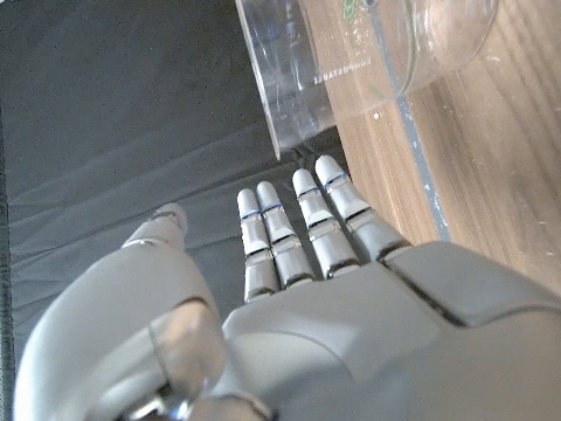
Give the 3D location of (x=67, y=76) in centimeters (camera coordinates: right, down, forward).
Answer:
(-56.2, -32.3, 64.1)

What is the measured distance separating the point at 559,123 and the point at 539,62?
2.6cm

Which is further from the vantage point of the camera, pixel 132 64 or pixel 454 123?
pixel 132 64

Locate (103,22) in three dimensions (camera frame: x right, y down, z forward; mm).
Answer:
(-467, -452, 652)

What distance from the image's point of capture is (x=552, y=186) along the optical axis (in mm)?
136

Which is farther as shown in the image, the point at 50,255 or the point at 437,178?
the point at 50,255

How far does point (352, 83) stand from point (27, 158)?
84.0 centimetres

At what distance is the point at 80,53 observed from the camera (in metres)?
0.648

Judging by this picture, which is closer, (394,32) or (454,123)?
(394,32)

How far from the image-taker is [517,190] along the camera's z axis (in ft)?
0.511

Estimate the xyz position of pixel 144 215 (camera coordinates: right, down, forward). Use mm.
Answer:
(-305, 11, 552)

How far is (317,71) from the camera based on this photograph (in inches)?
5.46

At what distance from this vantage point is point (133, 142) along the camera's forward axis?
1.915 ft

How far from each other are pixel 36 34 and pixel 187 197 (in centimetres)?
65.7

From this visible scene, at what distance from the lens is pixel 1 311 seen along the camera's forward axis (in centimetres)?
55.3

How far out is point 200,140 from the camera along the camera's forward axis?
564mm

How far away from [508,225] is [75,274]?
726 millimetres

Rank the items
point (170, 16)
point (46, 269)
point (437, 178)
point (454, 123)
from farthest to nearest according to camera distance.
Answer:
point (170, 16)
point (46, 269)
point (437, 178)
point (454, 123)

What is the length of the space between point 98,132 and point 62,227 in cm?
22.6

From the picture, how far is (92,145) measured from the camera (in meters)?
0.596

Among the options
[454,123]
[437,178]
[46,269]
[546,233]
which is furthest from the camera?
[46,269]

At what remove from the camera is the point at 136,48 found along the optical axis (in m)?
0.625

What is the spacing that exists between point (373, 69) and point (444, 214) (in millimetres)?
142
